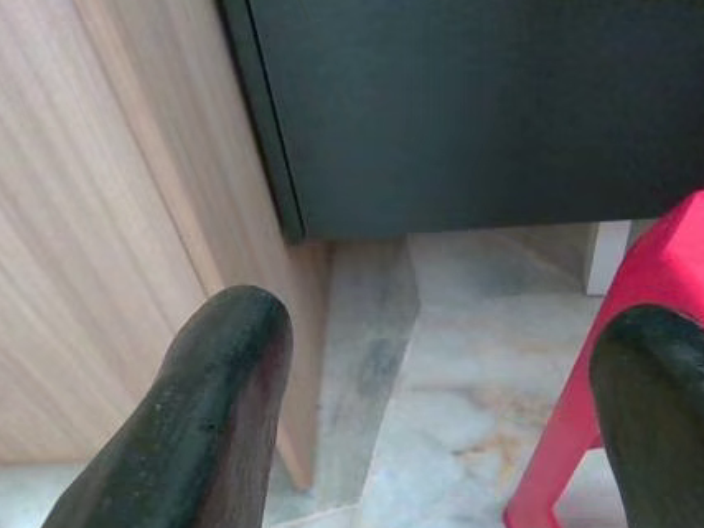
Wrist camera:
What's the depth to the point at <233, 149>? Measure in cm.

About 53.8 cm

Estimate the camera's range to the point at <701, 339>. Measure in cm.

About 8.3 cm

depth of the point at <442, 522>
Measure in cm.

About 68.0 cm

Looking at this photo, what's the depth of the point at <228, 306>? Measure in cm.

About 9.8 cm

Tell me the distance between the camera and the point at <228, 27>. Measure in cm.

About 54.0 cm

